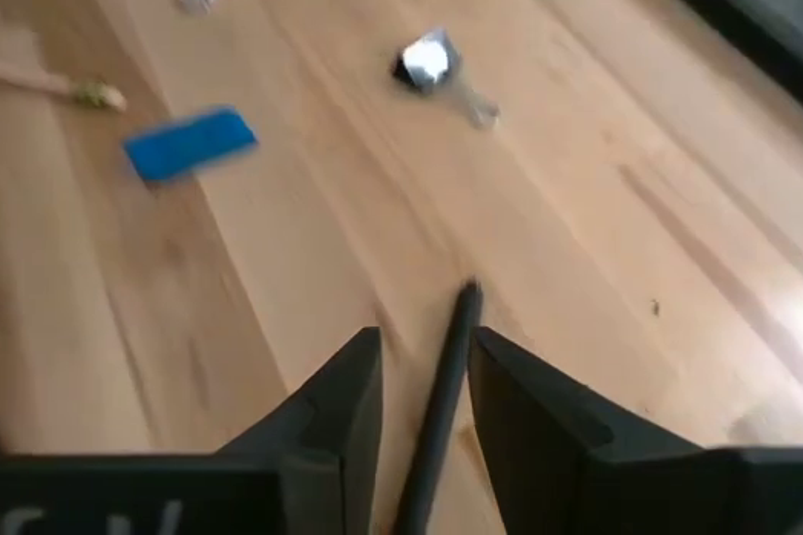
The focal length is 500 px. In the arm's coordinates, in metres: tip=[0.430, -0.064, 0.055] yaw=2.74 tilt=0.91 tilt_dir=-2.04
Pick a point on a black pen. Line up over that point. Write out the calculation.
Black pen: at (440, 390)
Spot straight below the gripper: (402, 418)
Gap right in the picture ≈ 0.013 m
Gap up in the picture ≈ 0.010 m
Picture right, in the arm's axes = (cos(yaw), sin(yaw)) = (cos(2.74), sin(2.74)) = (-0.920, 0.391)
Picture up, in the arm's axes = (-sin(yaw), cos(yaw)) = (-0.391, -0.920)
Move = gap right × picture right + gap up × picture up = 0.013 × (-0.920, 0.391) + 0.010 × (-0.391, -0.920) = (-0.016, -0.004) m
Target = tip + move = (0.430, -0.064) + (-0.016, -0.004) = (0.414, -0.068) m
Distance to move = √((-0.016)² + (-0.004)²) = 0.016 m
Lined up before moving (within 0.02 m)? 0.016 < 0.02, so yes
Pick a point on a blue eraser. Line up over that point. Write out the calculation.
Blue eraser: at (192, 144)
Spot straight below the gripper: (402, 418)
Gap right in the picture ≈ -0.086 m
Gap up in the picture ≈ 0.105 m
Picture right, in the arm's axes = (cos(yaw), sin(yaw)) = (cos(2.74), sin(2.74)) = (-0.920, 0.391)
Picture up, in the arm's axes = (-sin(yaw), cos(yaw)) = (-0.391, -0.920)
Move = gap right × picture right + gap up × picture up = -0.086 × (-0.920, 0.391) + 0.105 × (-0.391, -0.920) = (0.038, -0.130) m
Target = tip + move = (0.430, -0.064) + (0.038, -0.130) = (0.468, -0.194) m
Distance to move = √(0.038² + (-0.130)²) = 0.135 m
Lined up before moving (within 0.02 m)? 0.135 ≥ 0.02, so no
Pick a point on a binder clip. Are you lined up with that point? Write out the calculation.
Binder clip: at (425, 63)
Spot straight below the gripper: (402, 418)
Gap right in the picture ≈ 0.013 m
Gap up in the picture ≈ 0.169 m
Picture right, in the arm's axes = (cos(yaw), sin(yaw)) = (cos(2.74), sin(2.74)) = (-0.920, 0.391)
Picture up, in the arm's axes = (-sin(yaw), cos(yaw)) = (-0.391, -0.920)
Move = gap right × picture right + gap up × picture up = 0.013 × (-0.920, 0.391) + 0.169 × (-0.391, -0.920) = (-0.078, -0.150) m
Target = tip + move = (0.430, -0.064) + (-0.078, -0.150) = (0.352, -0.214) m
Distance to move = √((-0.078)² + (-0.150)²) = 0.169 m
Lined up (within 0.02 m)? 0.169 ≥ 0.02, so no
